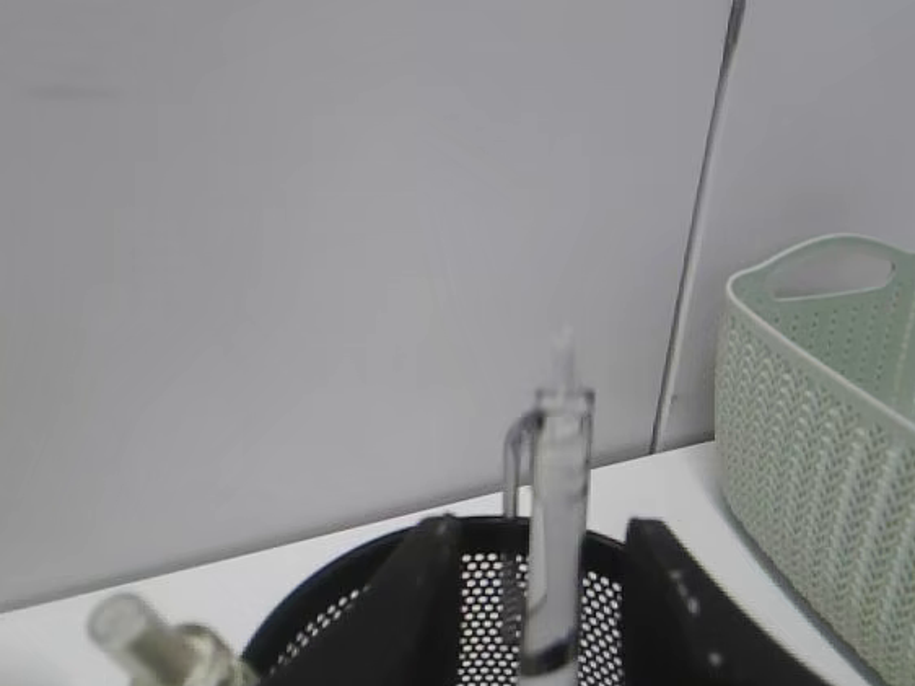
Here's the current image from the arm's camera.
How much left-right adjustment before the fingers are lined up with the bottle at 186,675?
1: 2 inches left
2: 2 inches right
1
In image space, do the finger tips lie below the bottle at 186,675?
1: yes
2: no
2
